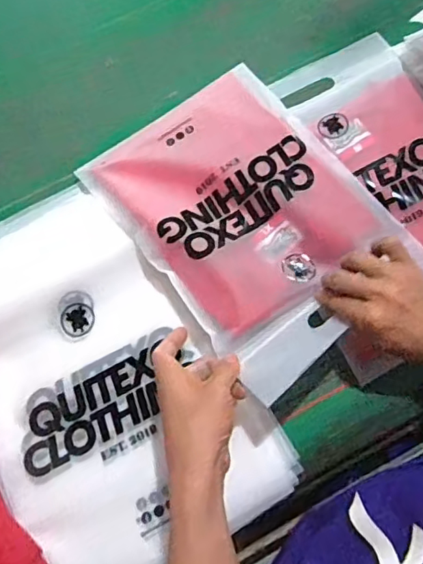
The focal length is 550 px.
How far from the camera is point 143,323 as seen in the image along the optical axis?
0.606 m

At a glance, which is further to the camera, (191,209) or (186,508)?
(191,209)

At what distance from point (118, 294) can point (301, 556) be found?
12.42 inches

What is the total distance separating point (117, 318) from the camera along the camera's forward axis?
2.013 feet

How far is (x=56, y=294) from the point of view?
2.055 ft

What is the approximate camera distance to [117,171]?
0.626 m

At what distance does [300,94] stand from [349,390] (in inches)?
13.99

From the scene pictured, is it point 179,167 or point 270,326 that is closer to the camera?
point 270,326

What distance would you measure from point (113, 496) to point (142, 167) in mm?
345

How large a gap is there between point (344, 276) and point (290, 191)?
0.412 feet

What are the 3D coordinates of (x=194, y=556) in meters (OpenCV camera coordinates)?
(-0.011, 0.203, 0.431)

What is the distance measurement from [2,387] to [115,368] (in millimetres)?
118

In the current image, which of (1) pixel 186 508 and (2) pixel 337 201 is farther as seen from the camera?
(2) pixel 337 201

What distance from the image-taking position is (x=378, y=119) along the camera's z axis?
23.85 inches

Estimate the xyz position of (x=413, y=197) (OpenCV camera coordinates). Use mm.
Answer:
(223, -93, 579)

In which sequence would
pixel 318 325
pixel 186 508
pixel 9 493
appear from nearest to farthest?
pixel 186 508 < pixel 318 325 < pixel 9 493

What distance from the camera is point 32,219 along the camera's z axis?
668 mm

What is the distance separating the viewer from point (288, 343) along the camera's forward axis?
1.711 feet

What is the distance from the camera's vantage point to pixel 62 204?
664 millimetres

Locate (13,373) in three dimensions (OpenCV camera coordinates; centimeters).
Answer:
(-20.5, 9.4, 61.3)

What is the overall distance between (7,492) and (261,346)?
292 mm

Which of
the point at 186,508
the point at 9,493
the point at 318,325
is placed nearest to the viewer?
the point at 186,508

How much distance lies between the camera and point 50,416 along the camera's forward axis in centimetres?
60.7
